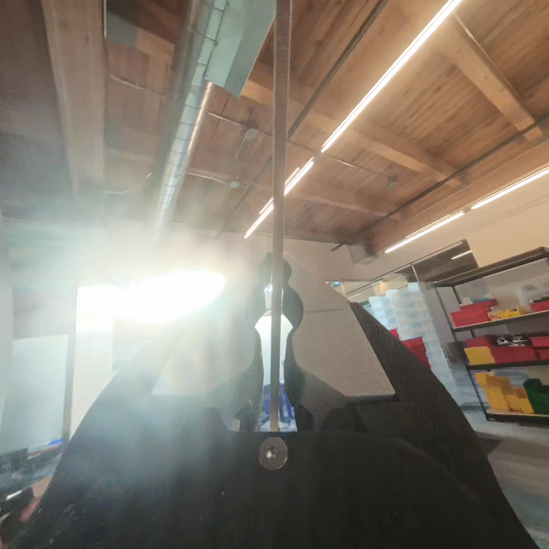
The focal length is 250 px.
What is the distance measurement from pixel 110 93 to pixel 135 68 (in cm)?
31.4

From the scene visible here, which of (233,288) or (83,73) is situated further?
(83,73)

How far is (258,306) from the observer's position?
0.101 m

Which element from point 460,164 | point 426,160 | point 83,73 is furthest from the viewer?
point 460,164

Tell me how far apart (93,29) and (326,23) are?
1574mm

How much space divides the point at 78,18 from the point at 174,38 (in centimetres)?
54.9

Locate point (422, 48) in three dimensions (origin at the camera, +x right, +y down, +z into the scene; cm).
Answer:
(127.2, -194.2, 220.2)

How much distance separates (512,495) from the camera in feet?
5.851

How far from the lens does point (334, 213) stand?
181.27 inches

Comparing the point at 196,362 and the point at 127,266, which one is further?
the point at 127,266

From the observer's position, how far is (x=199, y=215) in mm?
3660

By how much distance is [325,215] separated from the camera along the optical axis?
460.8cm

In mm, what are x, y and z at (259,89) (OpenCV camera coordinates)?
(-119, -1421, 1977)

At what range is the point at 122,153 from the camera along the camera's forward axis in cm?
233.5

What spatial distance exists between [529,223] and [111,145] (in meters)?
4.997

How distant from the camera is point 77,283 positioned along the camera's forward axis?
262.4 centimetres

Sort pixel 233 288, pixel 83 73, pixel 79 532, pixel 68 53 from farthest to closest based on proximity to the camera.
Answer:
pixel 83 73
pixel 68 53
pixel 233 288
pixel 79 532

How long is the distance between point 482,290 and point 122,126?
497.8 centimetres

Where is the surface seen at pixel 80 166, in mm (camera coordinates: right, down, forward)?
(-1527, -845, 2017)

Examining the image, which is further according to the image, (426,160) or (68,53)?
(426,160)

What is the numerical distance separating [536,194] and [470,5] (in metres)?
2.566

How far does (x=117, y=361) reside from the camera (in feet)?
7.915

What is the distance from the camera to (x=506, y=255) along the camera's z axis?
140.63 inches
